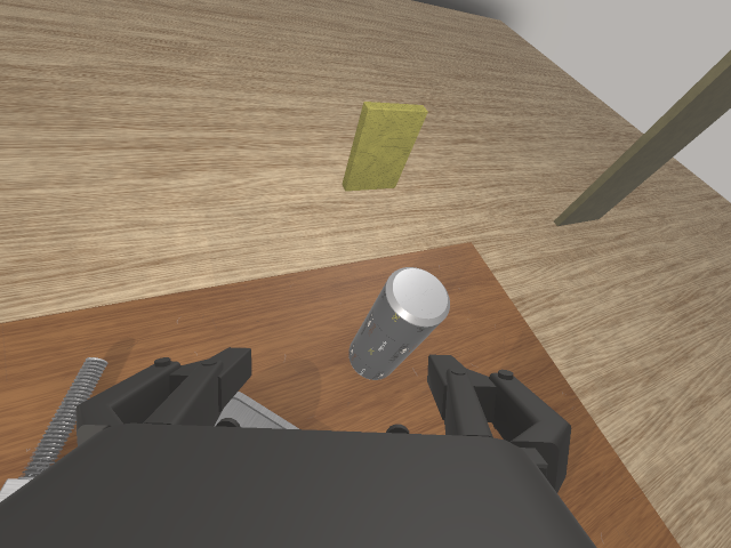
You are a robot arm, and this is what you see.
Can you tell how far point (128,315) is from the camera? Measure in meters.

0.310 meters

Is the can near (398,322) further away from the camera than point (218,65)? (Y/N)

N

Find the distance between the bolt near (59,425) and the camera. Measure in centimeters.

23.6 centimeters

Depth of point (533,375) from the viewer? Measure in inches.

15.5 inches

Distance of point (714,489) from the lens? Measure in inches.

49.7 inches

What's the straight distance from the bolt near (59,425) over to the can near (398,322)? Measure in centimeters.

25.8 centimeters

